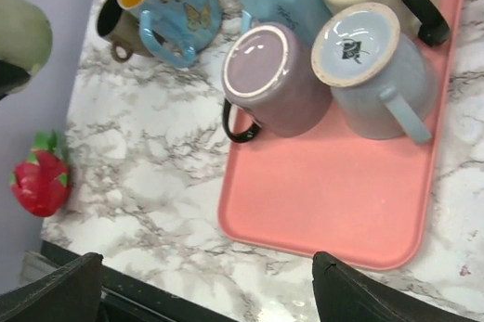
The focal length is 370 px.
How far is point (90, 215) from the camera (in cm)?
61.9
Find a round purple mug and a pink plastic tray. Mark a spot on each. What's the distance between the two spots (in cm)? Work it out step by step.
Round purple mug: at (268, 77), depth ≈ 32.7 cm
Pink plastic tray: at (331, 189), depth ≈ 36.6 cm
Offset across the image ≈ 11.9 cm
Depth offset = 36.6 - 32.7 = 3.9 cm
Straight-line distance = sqrt(offset across the image^2 + depth offset^2) = sqrt(11.9^2 + 3.9^2) = 12.5 cm
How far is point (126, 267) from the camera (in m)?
0.54
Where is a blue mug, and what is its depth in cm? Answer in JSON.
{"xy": [186, 17], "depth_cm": 45.2}
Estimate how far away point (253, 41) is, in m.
0.34
